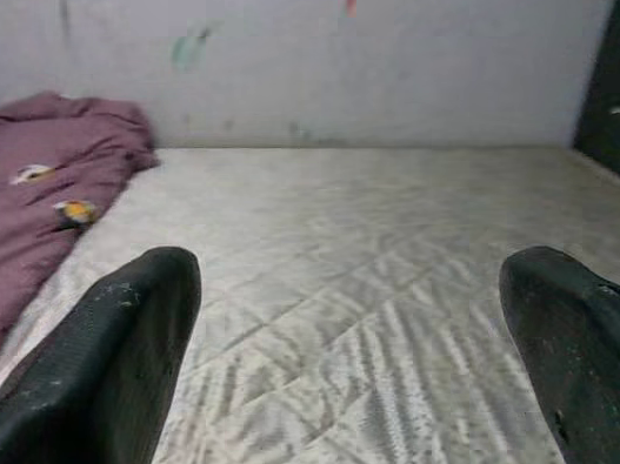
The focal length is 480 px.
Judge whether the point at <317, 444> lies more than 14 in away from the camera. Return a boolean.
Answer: True
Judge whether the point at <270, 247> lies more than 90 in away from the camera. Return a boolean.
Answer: False
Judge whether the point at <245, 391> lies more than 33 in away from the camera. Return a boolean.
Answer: False
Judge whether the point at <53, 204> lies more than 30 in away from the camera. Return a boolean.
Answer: True
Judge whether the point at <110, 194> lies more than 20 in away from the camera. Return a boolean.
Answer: True
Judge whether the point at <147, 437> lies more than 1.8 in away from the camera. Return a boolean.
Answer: True
